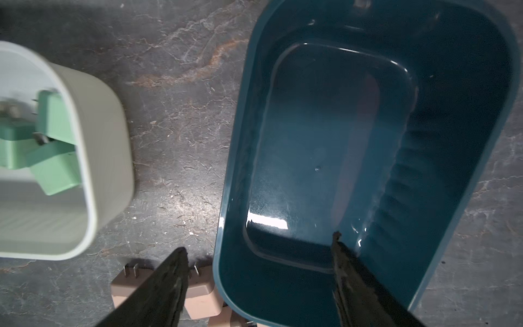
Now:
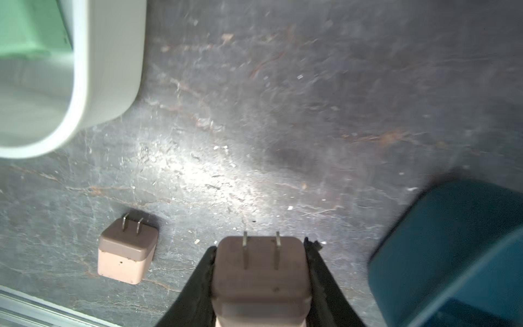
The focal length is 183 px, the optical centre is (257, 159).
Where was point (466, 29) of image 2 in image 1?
[313, 49]
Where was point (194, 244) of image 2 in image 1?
hidden
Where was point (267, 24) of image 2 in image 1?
[175, 104]
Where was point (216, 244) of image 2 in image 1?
hidden
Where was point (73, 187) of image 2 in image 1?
[91, 253]
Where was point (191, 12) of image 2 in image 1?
[127, 116]
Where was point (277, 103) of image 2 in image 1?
[202, 151]
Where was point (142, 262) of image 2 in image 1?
hidden
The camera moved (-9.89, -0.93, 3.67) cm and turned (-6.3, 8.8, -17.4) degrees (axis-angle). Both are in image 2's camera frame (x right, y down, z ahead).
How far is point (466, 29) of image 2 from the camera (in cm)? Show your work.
Same point in image 1: (313, 49)
Lens distortion: small, but non-square pixels can throw off triangulation
Depth ≈ 13.6 cm
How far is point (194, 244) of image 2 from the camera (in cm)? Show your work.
Same point in image 1: hidden, so can't triangulate
Depth ≈ 19.1 cm
